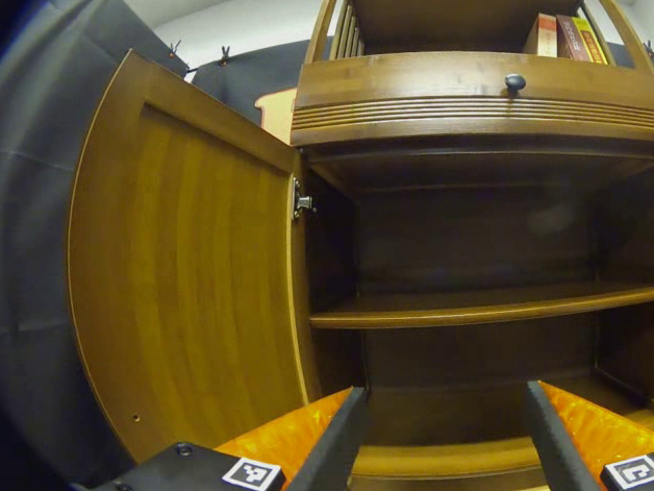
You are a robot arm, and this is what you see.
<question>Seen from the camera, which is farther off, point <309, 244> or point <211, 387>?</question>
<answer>point <309, 244></answer>
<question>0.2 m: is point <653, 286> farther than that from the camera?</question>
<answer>yes</answer>
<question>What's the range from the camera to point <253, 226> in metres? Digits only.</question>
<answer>0.324</answer>
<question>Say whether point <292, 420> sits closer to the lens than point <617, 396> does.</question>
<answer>yes</answer>
